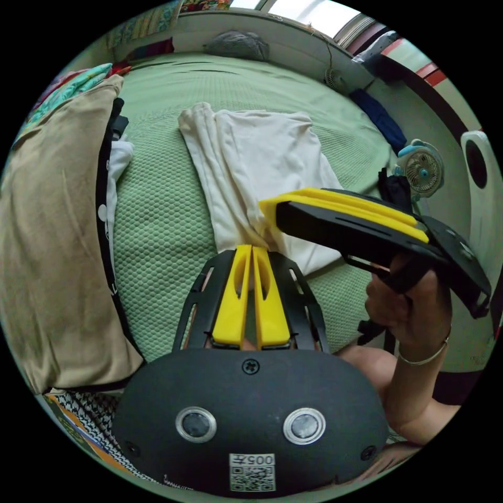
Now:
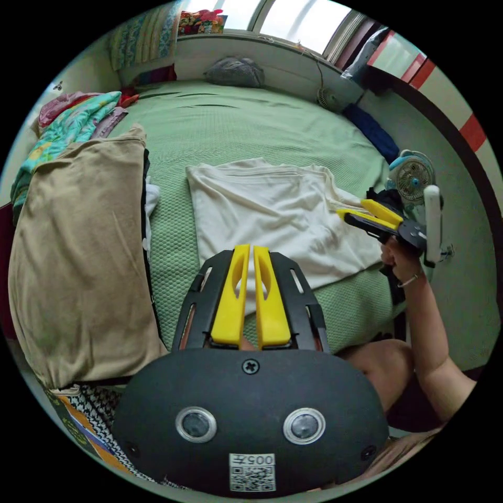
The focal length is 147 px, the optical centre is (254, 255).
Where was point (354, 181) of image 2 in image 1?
[364, 160]
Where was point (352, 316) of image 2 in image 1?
[361, 310]
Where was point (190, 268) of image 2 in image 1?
[163, 245]
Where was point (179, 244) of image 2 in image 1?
[151, 214]
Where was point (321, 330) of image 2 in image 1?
on the gripper
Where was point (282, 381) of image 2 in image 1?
on the gripper
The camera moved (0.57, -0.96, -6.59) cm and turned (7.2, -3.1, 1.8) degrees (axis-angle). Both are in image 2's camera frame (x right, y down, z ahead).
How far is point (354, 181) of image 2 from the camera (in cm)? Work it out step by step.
Same point in image 1: (364, 160)
Lens distortion: too large to triangulate
Estimated depth ≈ 42.3 cm
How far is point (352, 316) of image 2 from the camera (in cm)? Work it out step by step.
Same point in image 1: (361, 310)
Lens distortion: too large to triangulate
Estimated depth ≈ 27.1 cm
